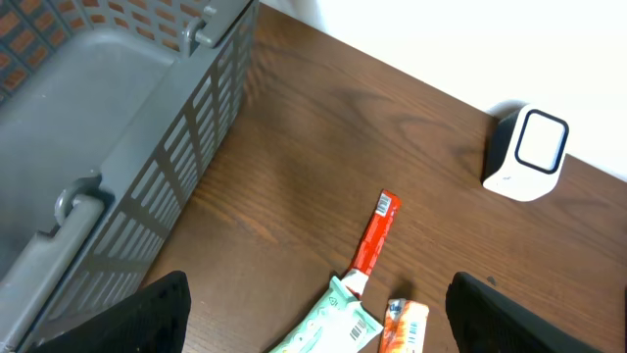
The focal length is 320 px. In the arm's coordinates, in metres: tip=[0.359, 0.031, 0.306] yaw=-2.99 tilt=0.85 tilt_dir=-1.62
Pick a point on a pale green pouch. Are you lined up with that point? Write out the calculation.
Pale green pouch: at (338, 327)
Going straight down, the gripper lands at: (253, 296)
Offset right in the picture ~ 0.097 m
Offset up in the picture ~ -0.033 m
Picture right, in the arm's axes = (cos(yaw), sin(yaw)) = (cos(-2.99), sin(-2.99)) = (-0.989, -0.151)
Picture up, in the arm's axes = (-sin(yaw), cos(yaw)) = (0.151, -0.989)
Move = offset right * picture right + offset up * picture up = 0.097 * (-0.989, -0.151) + (-0.033) * (0.151, -0.989) = (-0.101, 0.018) m
New position = tip + move = (0.359, 0.031) + (-0.101, 0.018) = (0.258, 0.049) m
Distance to move = sqrt((-0.101)**2 + 0.018**2) = 0.103 m
Lined up (within 0.02 m)? 0.103 >= 0.02, so no
